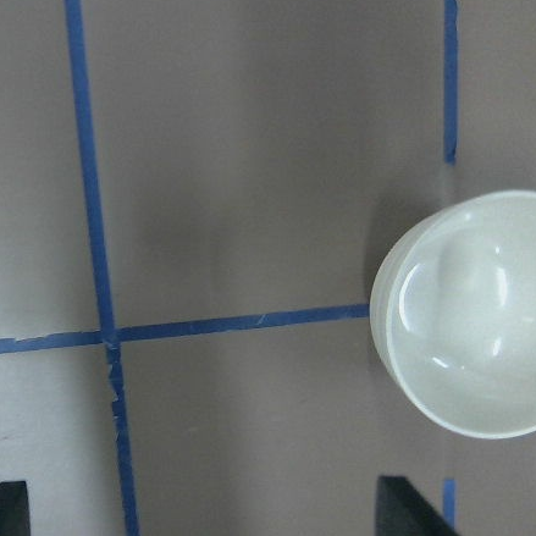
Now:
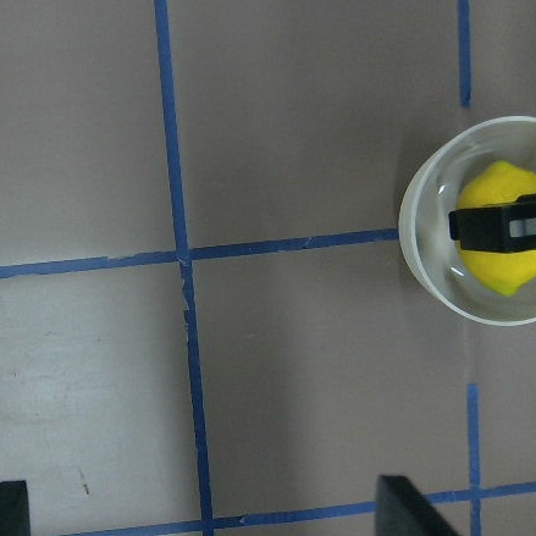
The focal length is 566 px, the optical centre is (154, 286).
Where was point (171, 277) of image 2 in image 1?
[95, 362]
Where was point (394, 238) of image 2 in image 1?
[364, 316]
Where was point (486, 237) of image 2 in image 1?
moved
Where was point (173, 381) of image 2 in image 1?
[98, 484]
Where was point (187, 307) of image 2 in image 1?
[115, 397]
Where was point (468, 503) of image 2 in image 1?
out of view
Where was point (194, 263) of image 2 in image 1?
[123, 345]
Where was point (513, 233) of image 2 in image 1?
moved
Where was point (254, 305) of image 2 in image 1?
[196, 395]
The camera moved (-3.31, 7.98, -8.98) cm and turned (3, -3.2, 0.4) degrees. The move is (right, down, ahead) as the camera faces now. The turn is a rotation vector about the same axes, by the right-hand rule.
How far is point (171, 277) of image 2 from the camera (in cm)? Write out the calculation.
In image 1: (95, 362)
Lens distortion: small
Corrected for the turn = (95, 362) rotated by (-3, 3.2, -0.4) degrees = (127, 392)
Shift in y = 392 − 277 = 115 px
Pixels from centre = 392 − 286 = 106 px
Depth = (focal length × move down − pixels from centre × move ahead) / shift = (566 × 7.98 − 106 × (-8.98)) / 115 = (4516.68 − (-951.88)) / 115 = 5468.56 / 115 = 47.6 cm
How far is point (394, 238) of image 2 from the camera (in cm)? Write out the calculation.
In image 1: (364, 316)
Lens distortion: small
Corrected for the turn = (364, 316) rotated by (-3, 3.2, -0.4) degrees = (402, 345)
Shift in y = 345 − 238 = 107 px
Pixels from centre = 345 − 286 = 59 px
Depth = (focal length × move down − pixels from centre × move ahead) / shift = (566 × 7.98 − 59 × (-8.98)) / 107 = (4516.68 − (-529.82)) / 107 = 5046.5 / 107 = 47.2 cm
